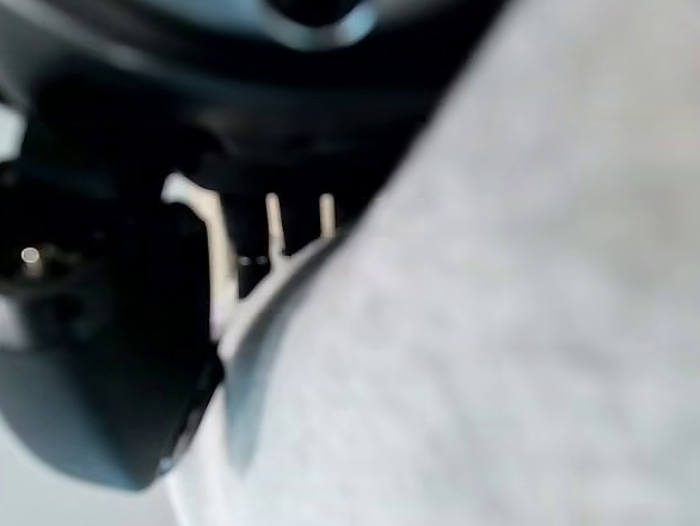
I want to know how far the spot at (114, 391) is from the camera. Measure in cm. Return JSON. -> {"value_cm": 7.0}
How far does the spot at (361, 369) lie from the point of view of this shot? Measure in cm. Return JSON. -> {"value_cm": 5.8}
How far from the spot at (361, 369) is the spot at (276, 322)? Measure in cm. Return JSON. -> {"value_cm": 2.7}
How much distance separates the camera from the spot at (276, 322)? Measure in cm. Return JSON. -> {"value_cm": 7.8}
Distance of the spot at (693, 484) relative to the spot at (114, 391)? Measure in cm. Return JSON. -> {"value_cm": 8.9}
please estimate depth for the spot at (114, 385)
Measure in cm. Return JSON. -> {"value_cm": 6.9}
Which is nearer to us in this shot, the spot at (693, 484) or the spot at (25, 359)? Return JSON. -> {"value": "spot at (693, 484)"}
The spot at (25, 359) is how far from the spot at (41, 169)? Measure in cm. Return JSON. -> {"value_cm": 3.2}
